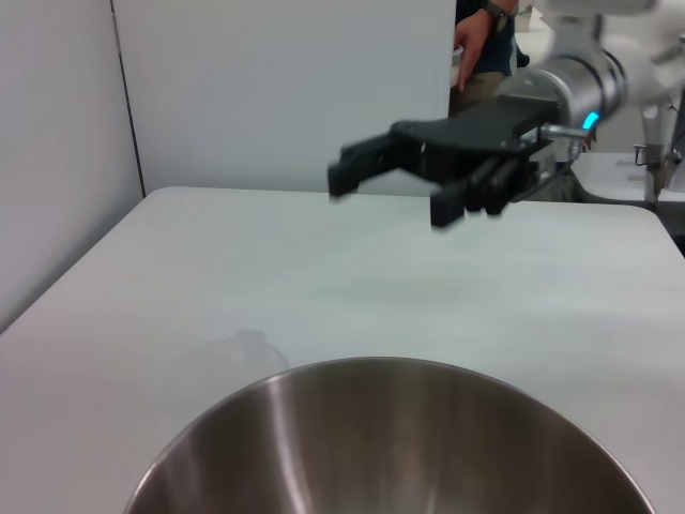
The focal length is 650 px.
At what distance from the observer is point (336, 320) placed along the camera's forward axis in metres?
0.55

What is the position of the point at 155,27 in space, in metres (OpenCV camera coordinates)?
(-0.205, -0.265, 0.750)

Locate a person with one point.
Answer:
(487, 42)

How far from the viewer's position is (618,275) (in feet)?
1.99

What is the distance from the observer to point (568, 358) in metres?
0.50

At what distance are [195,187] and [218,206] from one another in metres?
0.07

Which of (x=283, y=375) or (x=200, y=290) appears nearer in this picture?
(x=283, y=375)

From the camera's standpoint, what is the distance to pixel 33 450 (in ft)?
1.42

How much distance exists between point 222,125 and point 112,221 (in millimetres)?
173

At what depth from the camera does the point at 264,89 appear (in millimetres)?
767

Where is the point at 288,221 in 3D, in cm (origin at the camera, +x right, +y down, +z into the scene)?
(-5.2, -4.3, 72.8)

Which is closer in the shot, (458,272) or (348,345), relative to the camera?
(348,345)

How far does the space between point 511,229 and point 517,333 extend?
19.1 centimetres

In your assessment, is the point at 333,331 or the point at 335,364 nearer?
the point at 335,364

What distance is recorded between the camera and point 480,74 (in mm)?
1233

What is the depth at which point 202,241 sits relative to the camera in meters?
0.69

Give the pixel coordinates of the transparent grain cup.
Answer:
(245, 350)

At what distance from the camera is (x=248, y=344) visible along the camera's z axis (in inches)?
20.77

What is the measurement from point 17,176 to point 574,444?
508 millimetres
